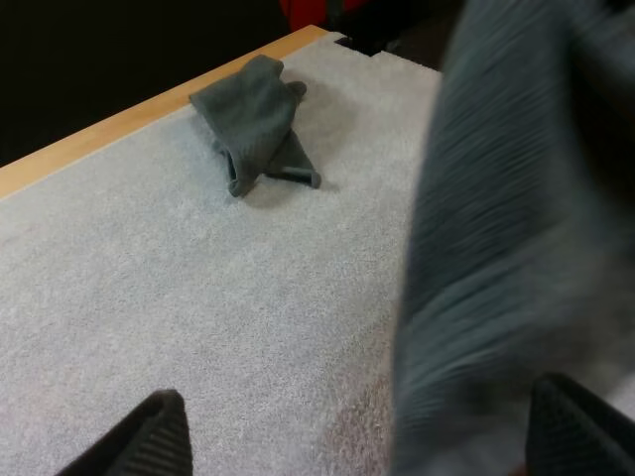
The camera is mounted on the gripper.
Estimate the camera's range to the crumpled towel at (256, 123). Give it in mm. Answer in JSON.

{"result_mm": 589}

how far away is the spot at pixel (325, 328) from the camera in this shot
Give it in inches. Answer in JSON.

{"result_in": 18.4}

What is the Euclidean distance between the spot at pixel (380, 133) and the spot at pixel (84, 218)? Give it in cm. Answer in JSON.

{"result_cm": 29.5}

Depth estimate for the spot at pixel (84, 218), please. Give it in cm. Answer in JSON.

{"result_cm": 54.4}

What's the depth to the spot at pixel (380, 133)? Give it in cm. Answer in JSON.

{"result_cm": 61.9}

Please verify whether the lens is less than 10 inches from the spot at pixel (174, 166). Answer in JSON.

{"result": false}

